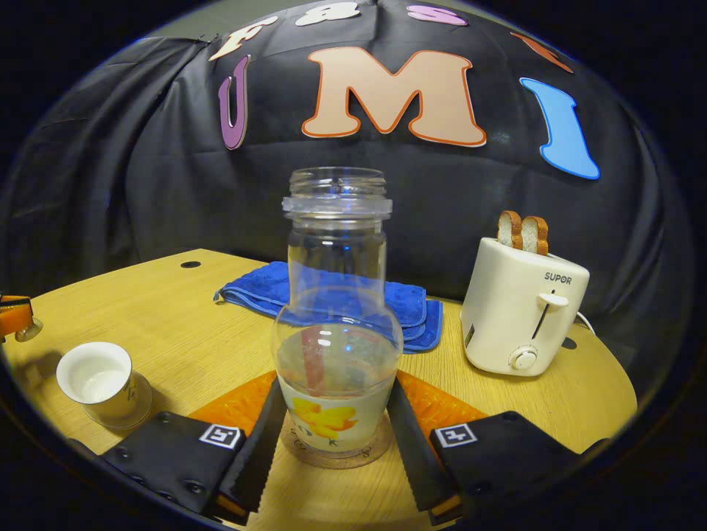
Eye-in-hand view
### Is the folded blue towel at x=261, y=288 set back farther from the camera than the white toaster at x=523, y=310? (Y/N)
Y.

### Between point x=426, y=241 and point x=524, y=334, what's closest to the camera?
Point x=524, y=334.

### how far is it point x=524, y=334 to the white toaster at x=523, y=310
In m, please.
0.031 m.

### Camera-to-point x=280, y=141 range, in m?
0.434 m.

